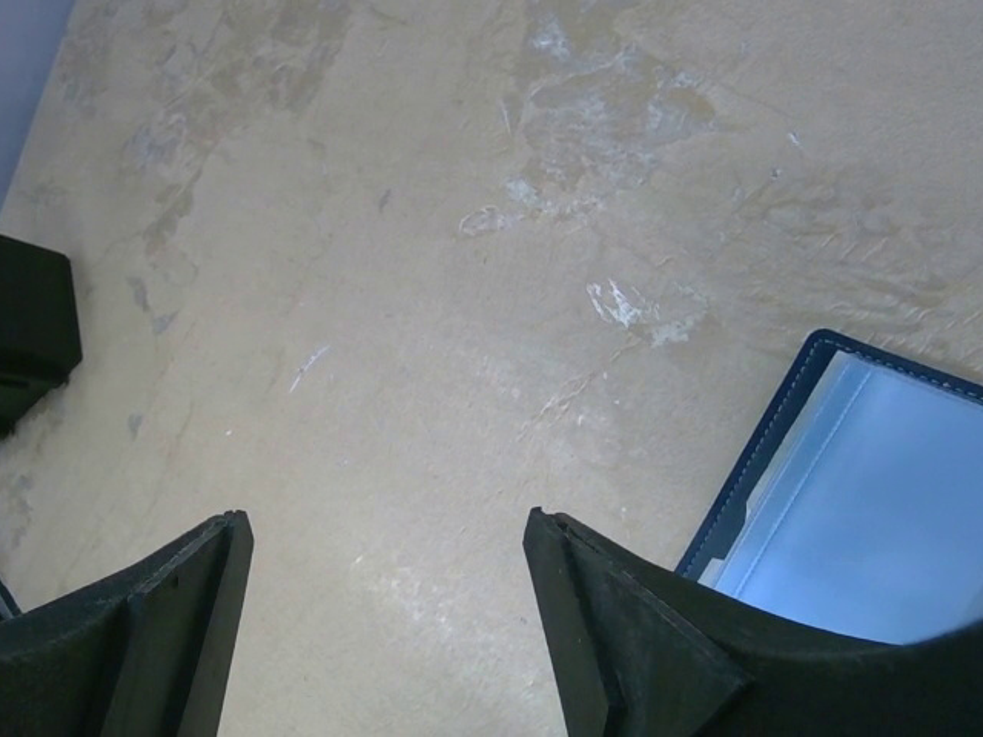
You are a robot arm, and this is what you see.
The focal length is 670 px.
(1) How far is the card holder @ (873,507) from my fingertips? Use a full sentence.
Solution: From the end effector fingertips to the card holder @ (873,507) it is 151 millimetres.
